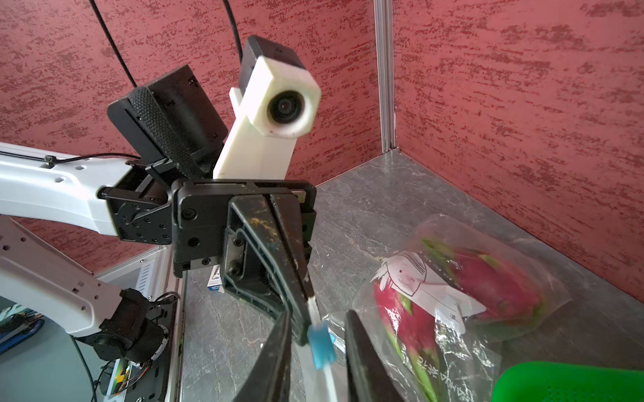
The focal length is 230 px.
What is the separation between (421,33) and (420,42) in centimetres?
1.7

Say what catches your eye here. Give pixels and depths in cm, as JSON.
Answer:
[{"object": "zip-top bag", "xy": [436, 288], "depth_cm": 32.7}]

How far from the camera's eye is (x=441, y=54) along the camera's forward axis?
49.3 cm

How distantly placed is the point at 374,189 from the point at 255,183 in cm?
53.8

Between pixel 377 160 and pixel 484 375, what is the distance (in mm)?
566

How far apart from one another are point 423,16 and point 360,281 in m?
0.55

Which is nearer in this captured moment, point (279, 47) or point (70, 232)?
point (279, 47)

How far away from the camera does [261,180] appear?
6.26 inches

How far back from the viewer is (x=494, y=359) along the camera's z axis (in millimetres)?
291

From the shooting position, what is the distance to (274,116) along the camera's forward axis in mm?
121

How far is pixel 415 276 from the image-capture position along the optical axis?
0.35 meters

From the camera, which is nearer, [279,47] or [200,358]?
[279,47]

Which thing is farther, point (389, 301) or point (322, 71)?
point (322, 71)

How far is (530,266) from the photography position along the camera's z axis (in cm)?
32.0

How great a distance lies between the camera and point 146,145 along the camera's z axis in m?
0.19

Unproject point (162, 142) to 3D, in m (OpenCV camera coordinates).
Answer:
(-0.123, -0.041, 0.179)

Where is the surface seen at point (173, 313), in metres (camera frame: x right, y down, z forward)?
(-0.324, 0.243, 0.504)

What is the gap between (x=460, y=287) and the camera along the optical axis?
1.095 feet
